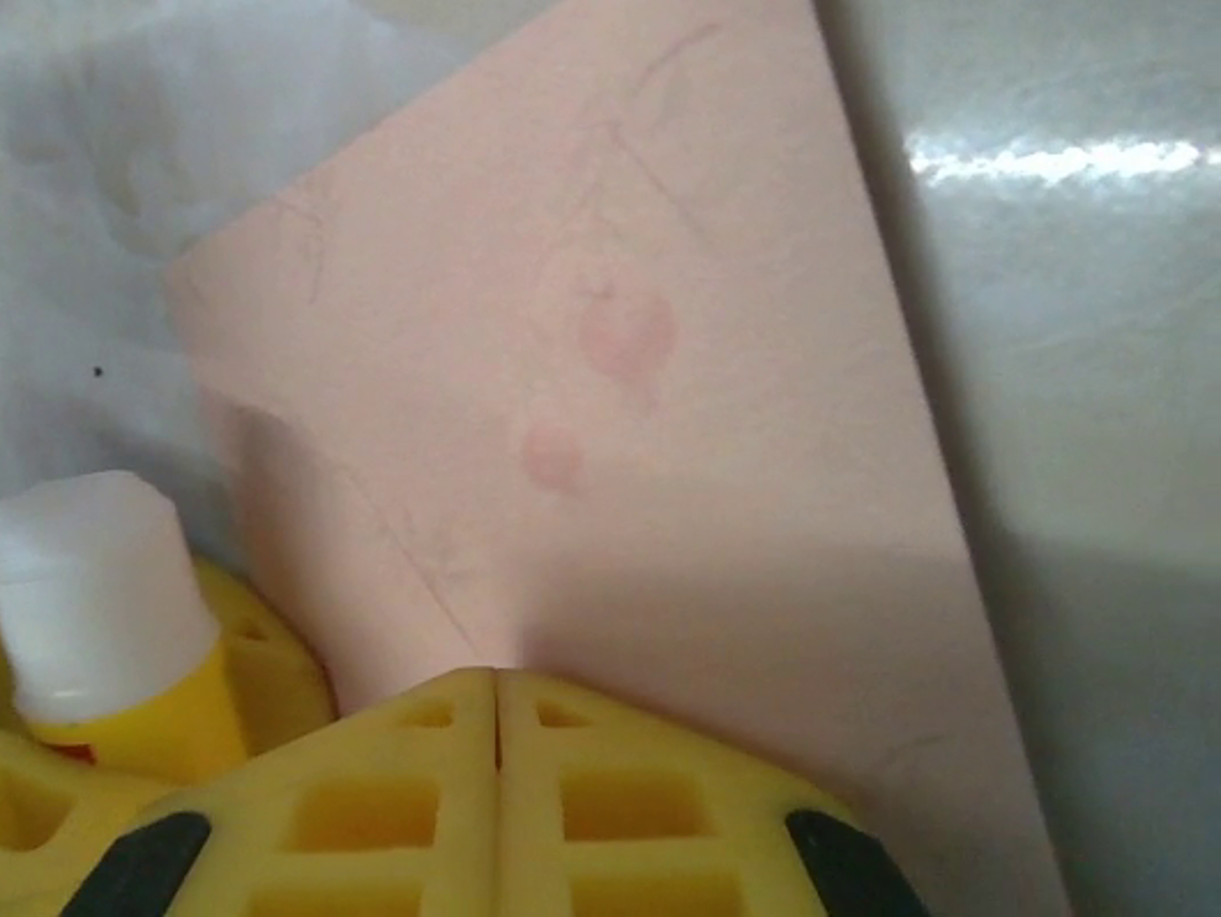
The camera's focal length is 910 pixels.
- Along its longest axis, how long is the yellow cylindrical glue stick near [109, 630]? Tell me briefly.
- I'd guess 3.7 centimetres.
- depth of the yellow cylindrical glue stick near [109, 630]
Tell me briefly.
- The camera is 10.4 centimetres from the yellow cylindrical glue stick near [109, 630].
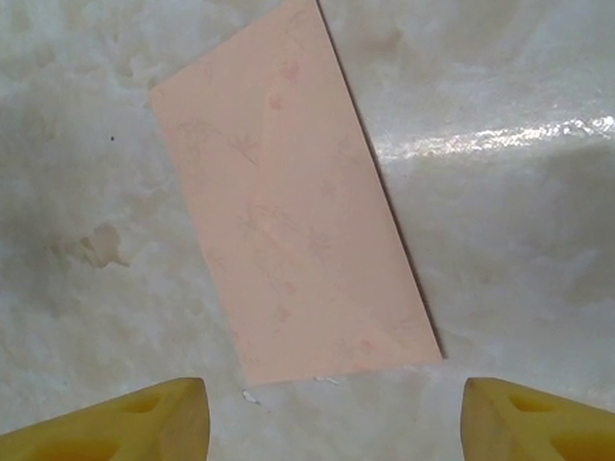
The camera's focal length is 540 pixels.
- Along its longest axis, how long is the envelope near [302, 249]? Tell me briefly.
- I'd guess 16.0 centimetres.
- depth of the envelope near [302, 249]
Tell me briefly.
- The camera is 24.3 centimetres from the envelope near [302, 249].
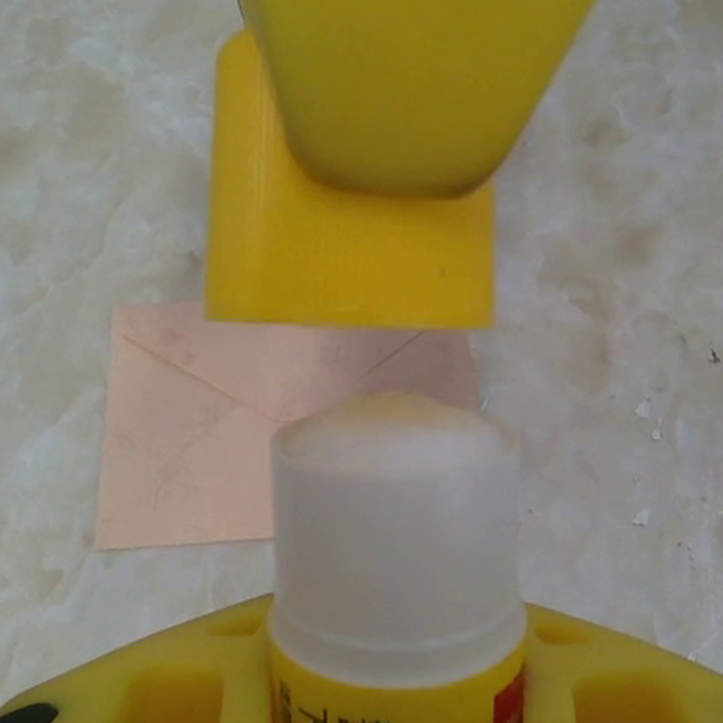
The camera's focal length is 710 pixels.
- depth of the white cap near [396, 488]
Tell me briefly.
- The camera is 5.9 centimetres from the white cap near [396, 488].
